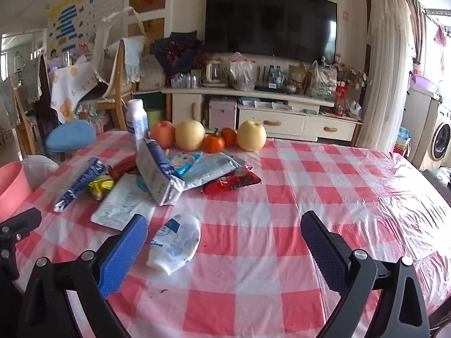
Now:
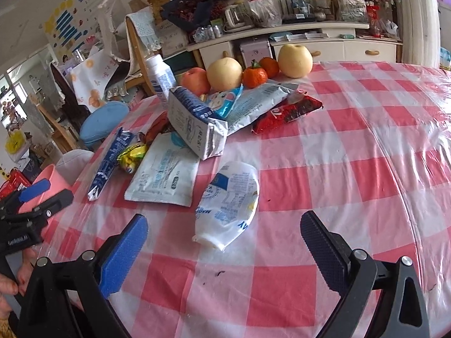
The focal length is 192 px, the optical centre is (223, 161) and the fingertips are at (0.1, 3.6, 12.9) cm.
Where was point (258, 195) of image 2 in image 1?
[198, 241]
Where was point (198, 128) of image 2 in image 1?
[161, 181]
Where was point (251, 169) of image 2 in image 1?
[196, 221]
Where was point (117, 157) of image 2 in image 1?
[89, 183]
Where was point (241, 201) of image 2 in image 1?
[186, 243]
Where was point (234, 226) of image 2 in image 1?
[180, 260]
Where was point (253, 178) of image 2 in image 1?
[197, 228]
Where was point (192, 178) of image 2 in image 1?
[148, 217]
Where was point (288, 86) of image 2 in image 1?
[238, 160]
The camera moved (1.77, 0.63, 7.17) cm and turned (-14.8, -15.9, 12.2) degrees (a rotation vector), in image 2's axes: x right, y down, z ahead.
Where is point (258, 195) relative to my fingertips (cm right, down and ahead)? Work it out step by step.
In image 1: (198, 241)
Lens distortion: too large to triangulate
Depth ≈ 18.0 cm
Right of the camera ≈ 3.4 cm
Down from the camera ≈ 3.3 cm
Offset = (right, down, depth) - fingertips = (3.4, 3.3, 18.0) - (0.1, 3.6, 12.9) = (3.3, -0.3, 5.1) cm
Would the fingertips close on that exact spot? no
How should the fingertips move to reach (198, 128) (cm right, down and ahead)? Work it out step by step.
In image 1: (161, 181)
Lens distortion: too large to triangulate
Depth ≈ 23.7 cm
Right of the camera = (x - centre x) · depth / focal length = (198 - 223) · 23.7 / 192 = -3.1 cm
Down from the camera = (y - centre y) · depth / focal length = (128 - 161) · 23.7 / 192 = -4.1 cm
Offset = (right, down, depth) - fingertips = (-3.1, -4.1, 23.7) - (0.1, 3.6, 12.9) = (-3.2, -7.7, 10.8) cm
Would the fingertips close on that exact spot? no
